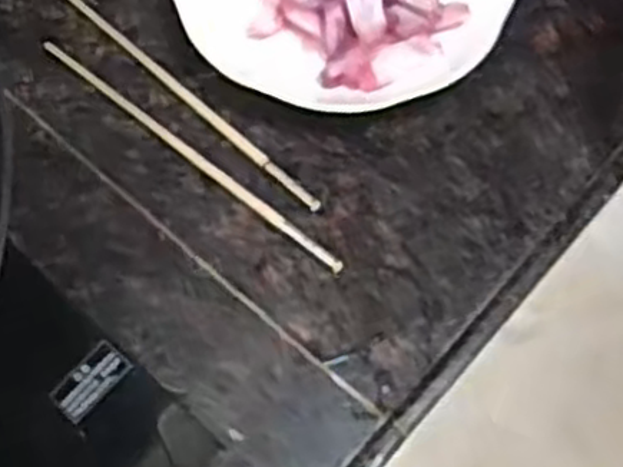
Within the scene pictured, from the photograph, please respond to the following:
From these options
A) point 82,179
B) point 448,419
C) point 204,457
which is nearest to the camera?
point 204,457

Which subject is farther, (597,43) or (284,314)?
(597,43)

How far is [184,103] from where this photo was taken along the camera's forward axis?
614mm

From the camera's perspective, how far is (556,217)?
605 millimetres

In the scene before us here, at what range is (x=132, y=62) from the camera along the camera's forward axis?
2.042 feet

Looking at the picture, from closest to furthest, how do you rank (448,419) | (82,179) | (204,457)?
1. (204,457)
2. (82,179)
3. (448,419)

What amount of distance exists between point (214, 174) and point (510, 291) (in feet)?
0.598

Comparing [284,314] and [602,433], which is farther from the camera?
[602,433]

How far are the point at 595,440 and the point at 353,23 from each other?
887 millimetres

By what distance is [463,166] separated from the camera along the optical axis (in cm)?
61.4

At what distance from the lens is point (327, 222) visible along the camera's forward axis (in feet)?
1.947

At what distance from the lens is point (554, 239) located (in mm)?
596

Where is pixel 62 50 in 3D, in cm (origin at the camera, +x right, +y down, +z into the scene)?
(-16.0, -11.8, 62.2)

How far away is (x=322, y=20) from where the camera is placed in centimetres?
61.3

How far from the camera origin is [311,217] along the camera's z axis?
0.592 m

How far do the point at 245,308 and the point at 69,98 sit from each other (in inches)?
6.97

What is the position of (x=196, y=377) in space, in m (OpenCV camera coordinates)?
(-0.064, 0.079, 0.551)

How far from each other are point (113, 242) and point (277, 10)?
0.181 meters

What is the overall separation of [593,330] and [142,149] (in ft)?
2.923

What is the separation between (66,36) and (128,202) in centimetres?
12.7

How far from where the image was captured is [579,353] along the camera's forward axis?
1.346m

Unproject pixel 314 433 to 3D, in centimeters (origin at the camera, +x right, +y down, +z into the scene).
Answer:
(0.0, 10.6, 54.5)

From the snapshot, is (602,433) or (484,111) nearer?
(484,111)
